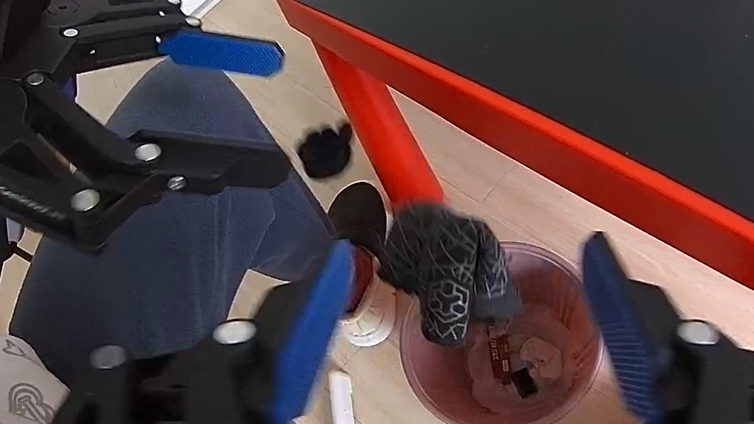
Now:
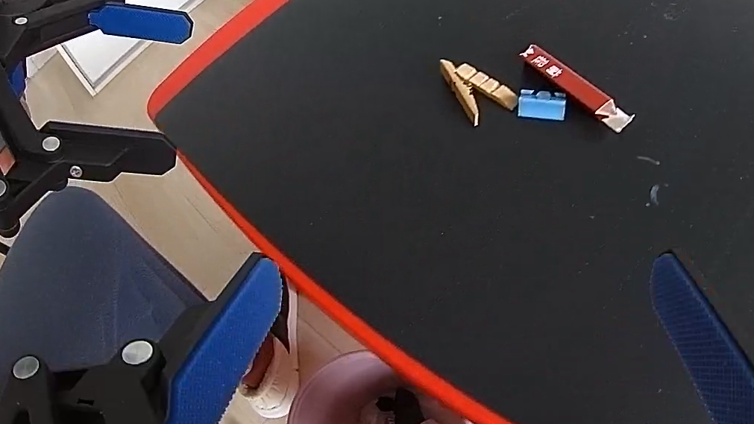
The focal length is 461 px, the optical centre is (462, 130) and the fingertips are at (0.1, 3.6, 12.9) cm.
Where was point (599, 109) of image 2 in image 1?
out of view
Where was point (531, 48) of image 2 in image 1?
out of view
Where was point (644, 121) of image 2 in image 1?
out of view
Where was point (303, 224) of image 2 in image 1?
[473, 51]
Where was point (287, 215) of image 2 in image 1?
[455, 45]
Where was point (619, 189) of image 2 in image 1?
out of view
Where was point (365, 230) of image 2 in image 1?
[541, 51]
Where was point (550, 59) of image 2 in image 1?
out of view
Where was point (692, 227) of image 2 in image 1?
out of view
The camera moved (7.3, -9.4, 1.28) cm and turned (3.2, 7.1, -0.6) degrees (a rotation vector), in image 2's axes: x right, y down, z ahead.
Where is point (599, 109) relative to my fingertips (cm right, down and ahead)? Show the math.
Match in image 1: out of view, so can't triangulate
Depth ≈ 29.4 cm
Right of the camera ≈ 9.0 cm
Down from the camera ≈ -1.4 cm
Offset = (right, down, depth) - fingertips = (9.0, -1.4, 29.4) - (0.1, 3.6, 12.9) = (8.9, -5.0, 16.5) cm
Would the fingertips close on that exact spot? no
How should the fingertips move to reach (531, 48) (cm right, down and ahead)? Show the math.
Match in image 1: out of view, so can't triangulate
Depth ≈ 33.6 cm
Right of the camera = (x - centre x) * depth / focal length = (531 - 462) * 33.6 / 461 = 5.0 cm
Down from the camera = (y - centre y) * depth / focal length = (48 - 130) * 33.6 / 461 = -6.0 cm
Offset = (right, down, depth) - fingertips = (5.0, -6.0, 33.6) - (0.1, 3.6, 12.9) = (4.9, -9.6, 20.7) cm
Would the fingertips close on that exact spot? no
